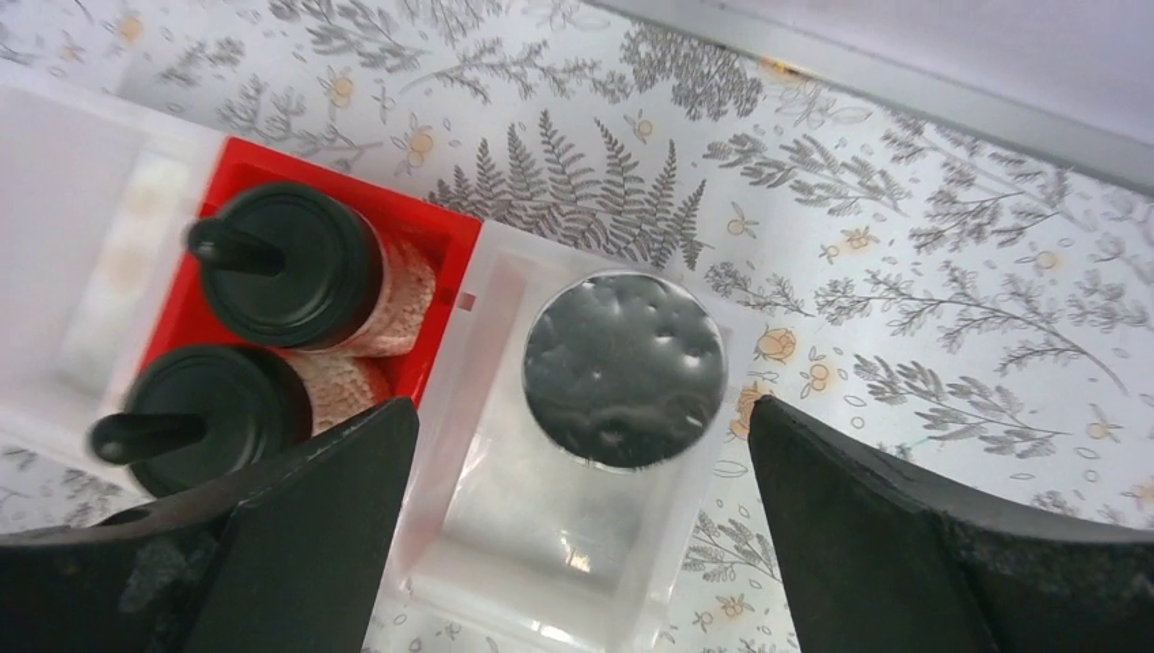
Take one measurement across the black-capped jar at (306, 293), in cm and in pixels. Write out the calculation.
Physical span ≈ 5.7 cm
Edges: (299, 349), (321, 194)
Span in pixels = √((321 − 299)² + (349 − 194)²) = 157 px
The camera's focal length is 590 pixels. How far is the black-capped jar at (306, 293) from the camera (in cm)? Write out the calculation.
Distance = focal length × physical span ÷ span in pixels = 590 × 5.7 ÷ 157 = 21.4 cm
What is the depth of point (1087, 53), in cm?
27.3
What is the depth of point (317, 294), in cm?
21.2
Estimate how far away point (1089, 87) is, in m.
0.293
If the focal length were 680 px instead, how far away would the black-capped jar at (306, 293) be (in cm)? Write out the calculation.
Distance = focal length × physical span ÷ span in pixels = 680 × 5.7 ÷ 157 = 24.7 cm
